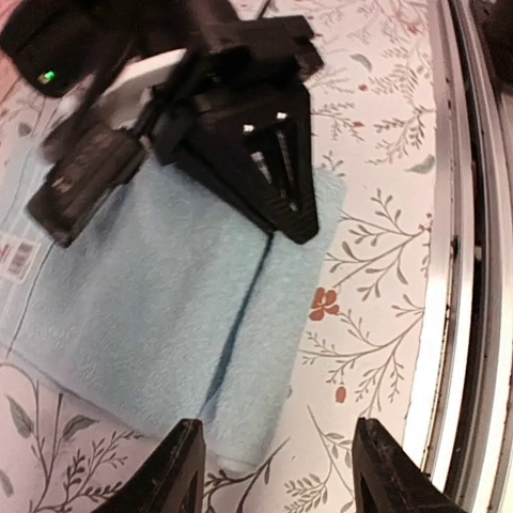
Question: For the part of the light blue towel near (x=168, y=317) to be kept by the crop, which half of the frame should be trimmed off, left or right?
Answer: right

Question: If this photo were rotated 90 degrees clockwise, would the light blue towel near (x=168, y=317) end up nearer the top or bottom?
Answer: top

